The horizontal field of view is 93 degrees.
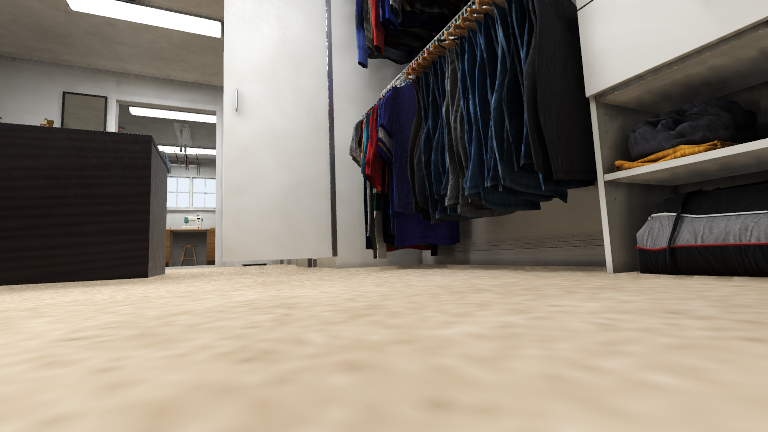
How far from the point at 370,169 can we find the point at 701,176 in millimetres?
1149

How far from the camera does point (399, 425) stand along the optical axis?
15.9cm

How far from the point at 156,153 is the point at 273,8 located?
45.06 inches

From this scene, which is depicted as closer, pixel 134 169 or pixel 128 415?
pixel 128 415

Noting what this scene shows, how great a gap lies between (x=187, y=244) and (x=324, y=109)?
746.8cm

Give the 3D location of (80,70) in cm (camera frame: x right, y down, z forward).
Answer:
(-360.0, -172.6, 435.8)

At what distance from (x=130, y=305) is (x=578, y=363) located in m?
0.736

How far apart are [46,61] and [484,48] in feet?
17.403

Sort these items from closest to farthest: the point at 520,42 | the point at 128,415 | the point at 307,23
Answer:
the point at 128,415 < the point at 520,42 < the point at 307,23

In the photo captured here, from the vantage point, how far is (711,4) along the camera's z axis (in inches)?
30.10

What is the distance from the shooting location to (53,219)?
1.856 m

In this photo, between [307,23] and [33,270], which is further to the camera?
[307,23]

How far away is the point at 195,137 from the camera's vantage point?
700.2 cm

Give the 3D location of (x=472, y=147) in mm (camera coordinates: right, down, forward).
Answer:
(304, -236, 1264)

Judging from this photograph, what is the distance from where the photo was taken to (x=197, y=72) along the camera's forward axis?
460.8 centimetres

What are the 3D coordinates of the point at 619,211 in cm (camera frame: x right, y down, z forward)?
(64.5, -1.2, 100.6)

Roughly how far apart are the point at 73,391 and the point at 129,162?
7.239 feet

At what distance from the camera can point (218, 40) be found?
3.958m

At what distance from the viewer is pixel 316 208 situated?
222.8 cm

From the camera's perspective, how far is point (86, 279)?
1.884m

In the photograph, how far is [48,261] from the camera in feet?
6.003

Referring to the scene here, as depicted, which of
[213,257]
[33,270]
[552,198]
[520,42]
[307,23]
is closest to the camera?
[520,42]

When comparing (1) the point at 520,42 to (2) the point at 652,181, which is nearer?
(2) the point at 652,181
